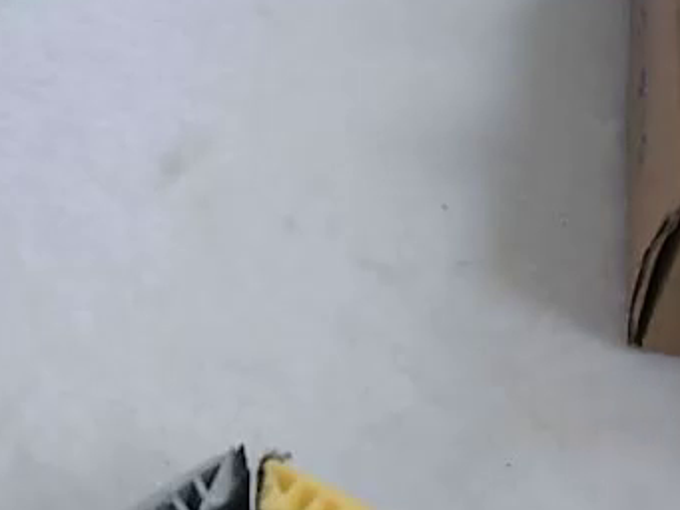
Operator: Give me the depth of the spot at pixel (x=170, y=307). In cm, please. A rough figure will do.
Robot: Relative to the camera, the spot at pixel (x=170, y=307) sits at a depth of 23 centimetres.
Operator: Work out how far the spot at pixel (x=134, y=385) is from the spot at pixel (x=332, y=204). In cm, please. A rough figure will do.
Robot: The real-world distance between the spot at pixel (x=134, y=385) and the spot at pixel (x=332, y=204) is approximately 7 centimetres.
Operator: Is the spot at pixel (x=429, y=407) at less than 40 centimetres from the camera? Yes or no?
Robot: yes
